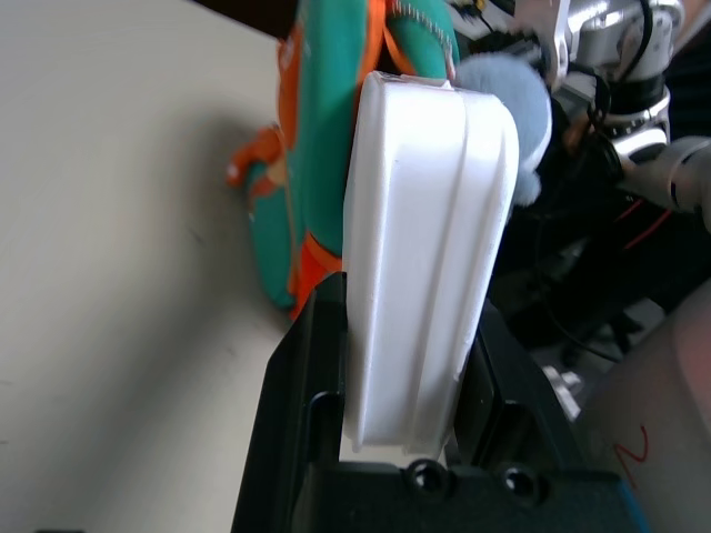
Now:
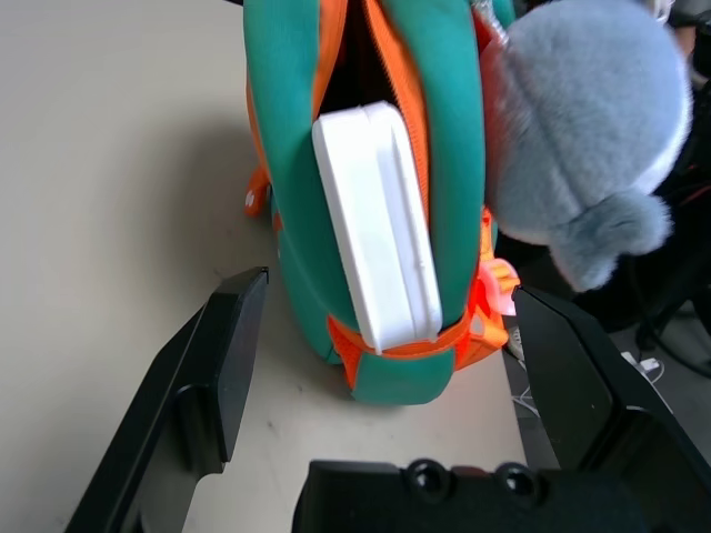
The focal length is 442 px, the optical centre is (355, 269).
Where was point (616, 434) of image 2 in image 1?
on the gripper
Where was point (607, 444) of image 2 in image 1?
on the gripper
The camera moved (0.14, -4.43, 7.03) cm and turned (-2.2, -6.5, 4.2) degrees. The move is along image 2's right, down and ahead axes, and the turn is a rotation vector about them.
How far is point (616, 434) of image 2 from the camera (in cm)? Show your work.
Match in image 1: it moves with the camera, so can't triangulate
Depth ~ 8.2 cm
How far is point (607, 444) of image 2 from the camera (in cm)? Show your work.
Match in image 1: it moves with the camera, so can't triangulate
Depth ~ 8.3 cm
